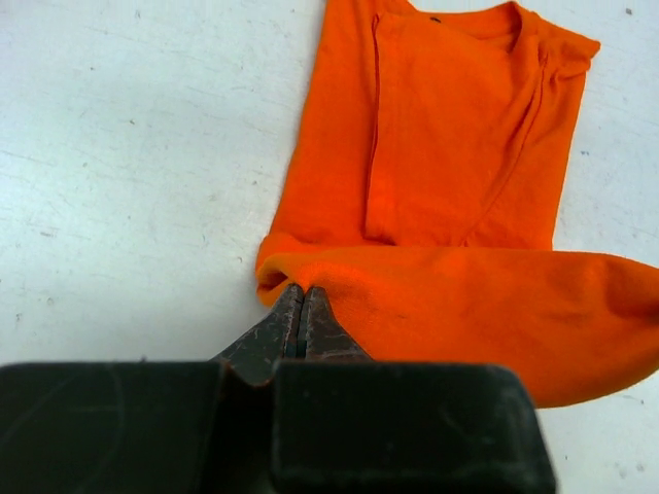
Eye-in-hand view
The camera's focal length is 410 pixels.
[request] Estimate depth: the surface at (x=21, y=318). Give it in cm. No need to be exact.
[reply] Close to 26 centimeters.
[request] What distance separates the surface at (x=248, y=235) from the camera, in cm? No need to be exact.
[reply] Estimated at 28 centimeters.
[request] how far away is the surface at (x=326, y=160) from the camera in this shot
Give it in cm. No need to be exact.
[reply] About 29 centimeters from the camera.
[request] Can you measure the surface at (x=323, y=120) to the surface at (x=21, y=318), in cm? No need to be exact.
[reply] The distance is about 24 centimeters.
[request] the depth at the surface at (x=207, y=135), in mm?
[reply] The surface at (x=207, y=135) sits about 287 millimeters away.
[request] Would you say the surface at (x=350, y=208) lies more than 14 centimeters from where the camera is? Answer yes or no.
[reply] yes
